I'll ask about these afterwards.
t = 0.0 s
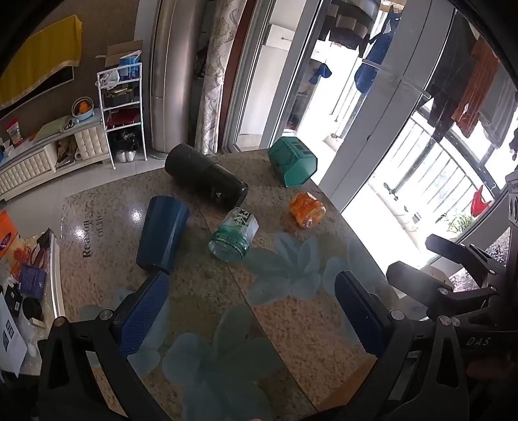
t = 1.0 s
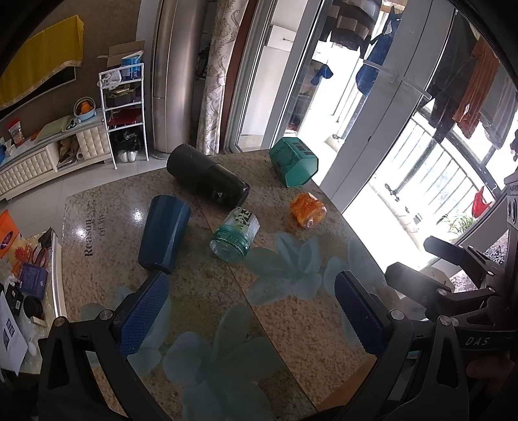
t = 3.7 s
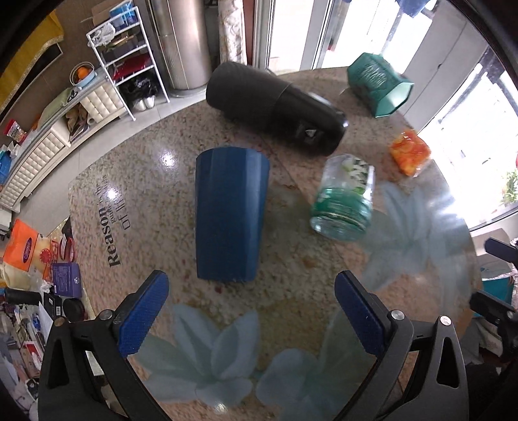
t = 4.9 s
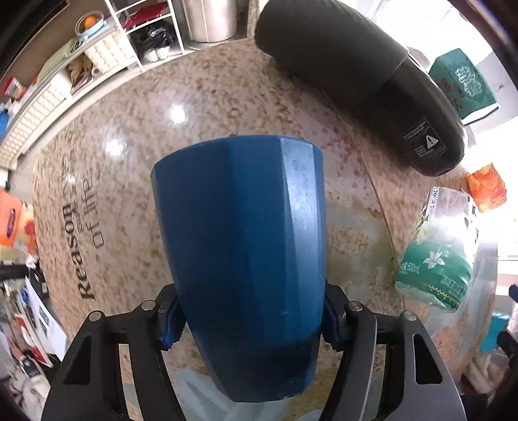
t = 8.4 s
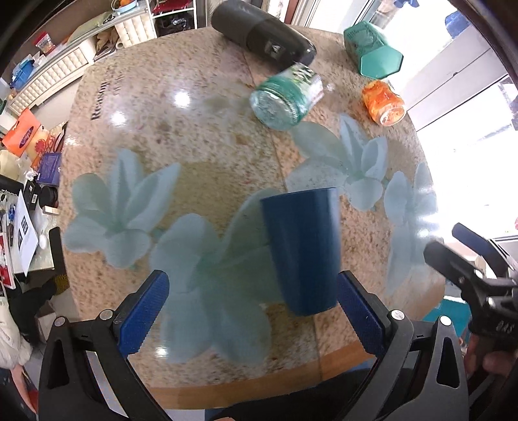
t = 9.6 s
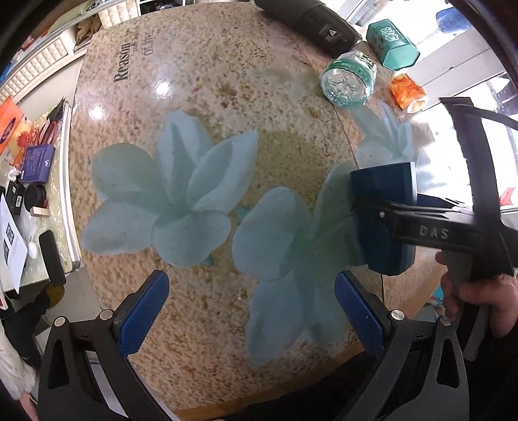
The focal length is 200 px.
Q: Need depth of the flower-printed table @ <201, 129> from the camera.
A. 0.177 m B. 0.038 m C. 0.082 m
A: A. 0.177 m
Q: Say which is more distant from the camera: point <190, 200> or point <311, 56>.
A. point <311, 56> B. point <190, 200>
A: A. point <311, 56>
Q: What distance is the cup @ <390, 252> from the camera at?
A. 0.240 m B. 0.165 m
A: B. 0.165 m
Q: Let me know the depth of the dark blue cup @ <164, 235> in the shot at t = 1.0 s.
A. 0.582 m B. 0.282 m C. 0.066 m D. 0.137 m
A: B. 0.282 m
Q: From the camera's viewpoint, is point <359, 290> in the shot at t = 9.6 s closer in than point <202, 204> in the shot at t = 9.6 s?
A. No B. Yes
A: B. Yes
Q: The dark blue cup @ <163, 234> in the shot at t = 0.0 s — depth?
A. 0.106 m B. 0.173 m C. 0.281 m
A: C. 0.281 m
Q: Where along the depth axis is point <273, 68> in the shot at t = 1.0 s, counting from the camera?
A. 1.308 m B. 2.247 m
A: A. 1.308 m
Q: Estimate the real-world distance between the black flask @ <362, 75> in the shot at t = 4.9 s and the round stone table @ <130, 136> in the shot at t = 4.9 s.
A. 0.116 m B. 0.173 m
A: B. 0.173 m
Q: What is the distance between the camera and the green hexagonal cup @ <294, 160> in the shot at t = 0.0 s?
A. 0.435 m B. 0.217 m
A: A. 0.435 m
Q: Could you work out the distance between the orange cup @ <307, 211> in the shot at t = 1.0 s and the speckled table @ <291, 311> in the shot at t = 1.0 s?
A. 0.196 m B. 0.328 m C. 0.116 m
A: A. 0.196 m
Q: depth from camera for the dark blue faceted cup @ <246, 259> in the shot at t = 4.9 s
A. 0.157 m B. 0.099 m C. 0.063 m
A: C. 0.063 m
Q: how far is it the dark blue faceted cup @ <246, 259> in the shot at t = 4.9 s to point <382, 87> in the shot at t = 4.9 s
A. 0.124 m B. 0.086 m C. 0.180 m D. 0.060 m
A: A. 0.124 m
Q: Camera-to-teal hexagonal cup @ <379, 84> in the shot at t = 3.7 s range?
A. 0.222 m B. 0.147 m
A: A. 0.222 m
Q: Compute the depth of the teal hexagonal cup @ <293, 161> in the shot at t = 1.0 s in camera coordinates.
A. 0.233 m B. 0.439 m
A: B. 0.439 m
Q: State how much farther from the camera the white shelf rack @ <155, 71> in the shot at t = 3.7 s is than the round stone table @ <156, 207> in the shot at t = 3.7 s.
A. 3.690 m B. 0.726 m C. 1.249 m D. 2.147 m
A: B. 0.726 m
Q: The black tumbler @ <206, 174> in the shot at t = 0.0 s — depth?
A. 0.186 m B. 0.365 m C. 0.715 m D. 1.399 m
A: B. 0.365 m
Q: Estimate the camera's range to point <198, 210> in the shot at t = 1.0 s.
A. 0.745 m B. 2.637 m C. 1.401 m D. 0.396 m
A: D. 0.396 m
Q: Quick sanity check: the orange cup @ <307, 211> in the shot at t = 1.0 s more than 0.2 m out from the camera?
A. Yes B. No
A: A. Yes
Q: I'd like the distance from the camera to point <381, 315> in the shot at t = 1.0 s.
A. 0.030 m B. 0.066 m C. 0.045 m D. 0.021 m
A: B. 0.066 m
